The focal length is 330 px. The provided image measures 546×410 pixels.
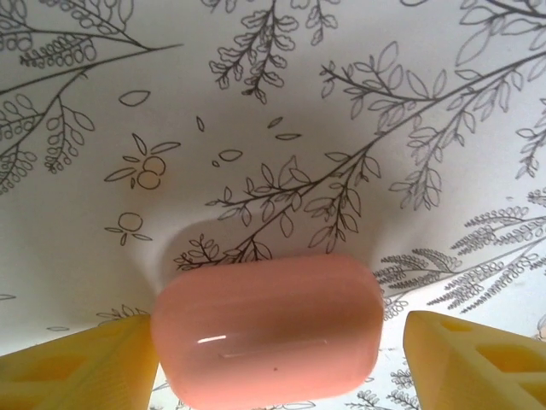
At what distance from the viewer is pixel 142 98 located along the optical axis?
0.232ft

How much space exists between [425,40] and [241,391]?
0.09 m

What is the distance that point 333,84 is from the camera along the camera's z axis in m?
0.07

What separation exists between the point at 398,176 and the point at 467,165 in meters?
0.02

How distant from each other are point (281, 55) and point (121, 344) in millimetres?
71

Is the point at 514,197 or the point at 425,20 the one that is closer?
the point at 425,20

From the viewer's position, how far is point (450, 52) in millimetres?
73

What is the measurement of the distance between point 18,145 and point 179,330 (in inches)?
2.12

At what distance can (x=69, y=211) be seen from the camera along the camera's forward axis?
0.08 metres

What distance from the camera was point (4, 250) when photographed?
0.274ft

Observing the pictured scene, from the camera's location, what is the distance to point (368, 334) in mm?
77

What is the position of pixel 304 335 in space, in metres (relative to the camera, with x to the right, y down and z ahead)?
(0.006, 0.029, 0.073)

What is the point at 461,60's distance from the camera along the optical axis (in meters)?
0.07

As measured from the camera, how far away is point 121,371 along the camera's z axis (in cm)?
7.1

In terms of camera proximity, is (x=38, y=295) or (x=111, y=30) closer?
(x=111, y=30)

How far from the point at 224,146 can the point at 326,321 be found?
46 mm

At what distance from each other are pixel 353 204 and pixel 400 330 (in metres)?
0.05

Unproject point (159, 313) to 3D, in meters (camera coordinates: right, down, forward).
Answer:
(-0.027, 0.025, 0.076)

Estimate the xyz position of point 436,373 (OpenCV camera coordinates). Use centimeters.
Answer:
(3.7, 3.9, 7.6)

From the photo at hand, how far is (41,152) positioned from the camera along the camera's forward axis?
0.07 m
